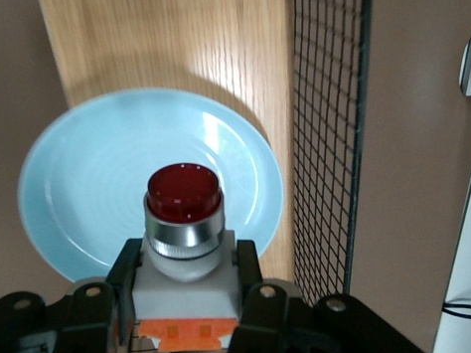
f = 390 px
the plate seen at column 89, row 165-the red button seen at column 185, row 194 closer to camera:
the red button
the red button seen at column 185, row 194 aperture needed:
2.3 centimeters
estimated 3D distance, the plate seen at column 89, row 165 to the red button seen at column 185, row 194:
17.3 centimeters
